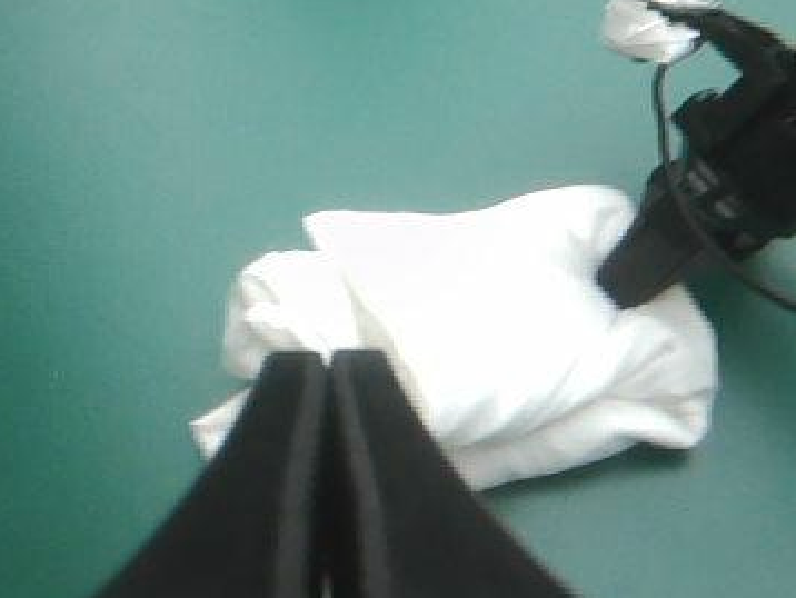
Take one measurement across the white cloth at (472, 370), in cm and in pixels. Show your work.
Real span ≈ 12.8 cm
Opposite edges: (456, 214), (484, 486)
Span in the image = √((484 - 456)² + (486 - 214)²) = 273 px
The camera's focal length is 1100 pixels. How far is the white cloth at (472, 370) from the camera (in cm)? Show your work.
Distance = focal length × real span / span in the image = 1100 × 12.8 / 273 = 51.6 cm
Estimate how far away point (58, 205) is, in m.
0.601
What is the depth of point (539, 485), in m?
0.498
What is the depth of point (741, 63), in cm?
44.7
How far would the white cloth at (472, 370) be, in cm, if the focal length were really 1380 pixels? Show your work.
Distance = focal length × real span / span in the image = 1380 × 12.8 / 273 = 64.7 cm
